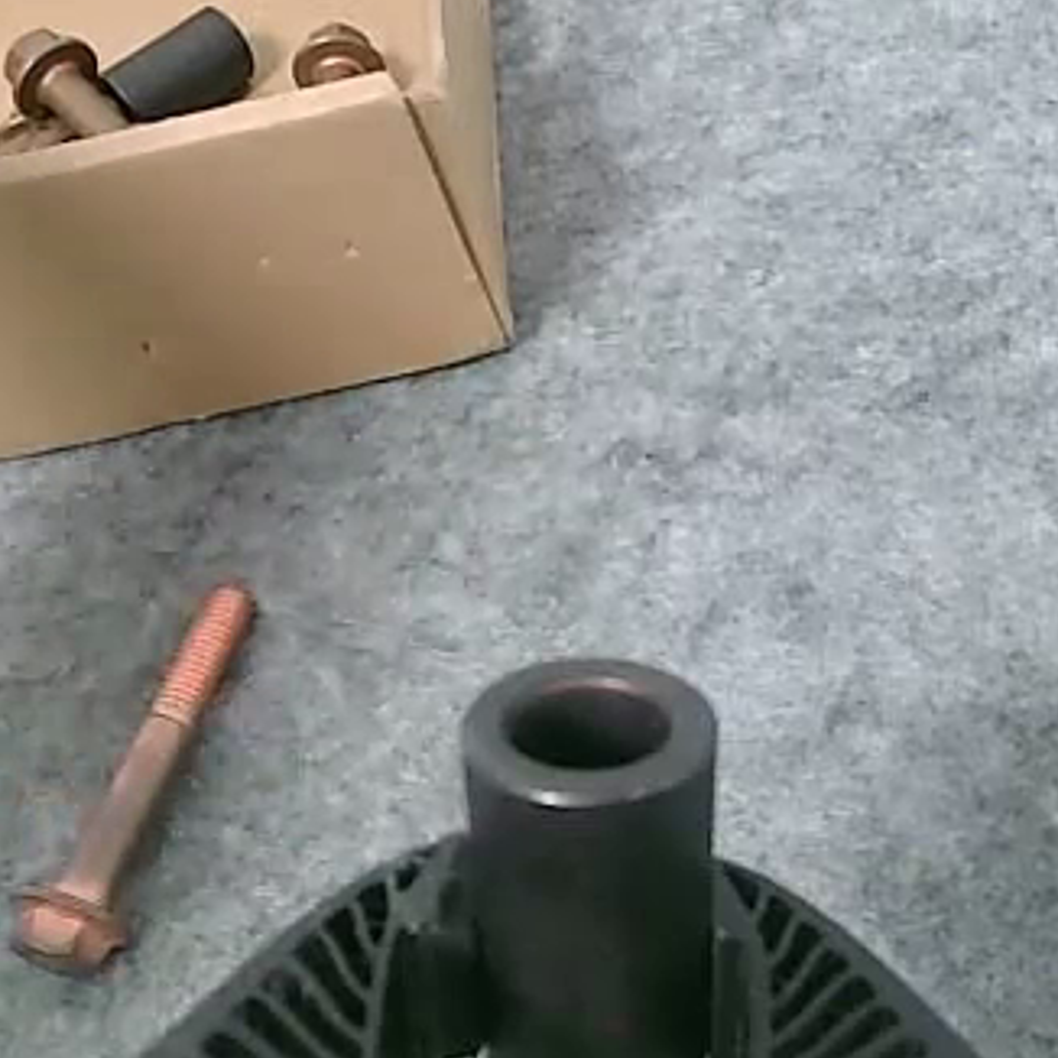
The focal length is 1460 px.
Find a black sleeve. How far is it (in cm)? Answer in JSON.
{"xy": [589, 894], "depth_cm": 11.4}
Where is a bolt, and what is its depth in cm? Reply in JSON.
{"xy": [134, 790], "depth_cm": 25.7}
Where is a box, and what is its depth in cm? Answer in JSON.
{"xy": [98, 261], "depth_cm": 26.3}
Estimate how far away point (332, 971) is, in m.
0.111
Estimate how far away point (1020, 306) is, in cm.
28.2
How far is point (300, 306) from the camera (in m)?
0.278
